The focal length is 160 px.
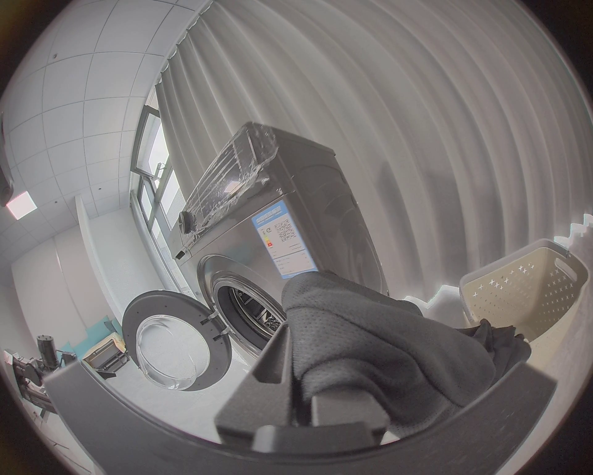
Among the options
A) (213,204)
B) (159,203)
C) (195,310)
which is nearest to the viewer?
(213,204)

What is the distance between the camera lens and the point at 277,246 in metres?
0.237

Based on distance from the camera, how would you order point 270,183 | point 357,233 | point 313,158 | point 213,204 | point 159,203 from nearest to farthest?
point 270,183 → point 213,204 → point 313,158 → point 357,233 → point 159,203

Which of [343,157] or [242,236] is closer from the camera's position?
[242,236]

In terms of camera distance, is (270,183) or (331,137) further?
(331,137)

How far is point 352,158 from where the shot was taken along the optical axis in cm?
64.9

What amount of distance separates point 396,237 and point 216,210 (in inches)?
29.10

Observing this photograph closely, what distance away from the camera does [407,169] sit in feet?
1.815

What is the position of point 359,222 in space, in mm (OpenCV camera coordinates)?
(187, -42, 460)

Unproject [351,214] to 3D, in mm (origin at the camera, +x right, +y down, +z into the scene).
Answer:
(142, -58, 408)

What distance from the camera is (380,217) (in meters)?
0.689

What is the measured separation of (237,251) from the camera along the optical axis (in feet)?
0.953

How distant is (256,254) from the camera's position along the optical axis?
0.267 m

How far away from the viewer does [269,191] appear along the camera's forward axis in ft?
0.689

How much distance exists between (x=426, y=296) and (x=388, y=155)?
0.695 meters

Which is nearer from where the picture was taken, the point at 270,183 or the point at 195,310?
the point at 270,183

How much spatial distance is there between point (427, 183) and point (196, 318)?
3.455 feet

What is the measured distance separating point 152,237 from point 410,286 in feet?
14.368

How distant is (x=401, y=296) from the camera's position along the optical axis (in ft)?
2.446

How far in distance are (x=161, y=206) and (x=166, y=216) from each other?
0.231 m

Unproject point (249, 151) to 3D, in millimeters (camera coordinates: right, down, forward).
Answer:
(-65, -114, 195)

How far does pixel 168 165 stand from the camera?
1666 millimetres

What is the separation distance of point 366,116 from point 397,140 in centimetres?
16.8
